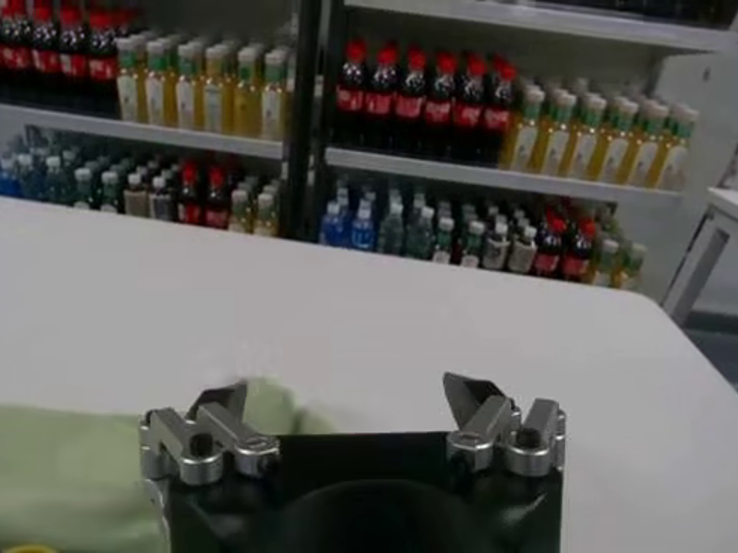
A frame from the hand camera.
> Camera-to-green fabric @ (0, 468) range?
266 mm
> Of the spot at pixel (573, 172) and the spot at pixel (265, 266), which lies nearer to the camera?
The spot at pixel (265, 266)
> Guess how far the spot at pixel (562, 379) is from the lens.
418 mm
> Quick one: depth of the spot at pixel (223, 102)?
1203 mm
> Find the distance between the spot at pixel (241, 214) and the camera.
1316 mm
> What's the camera depth reading for the spot at pixel (508, 83)?
1177 mm
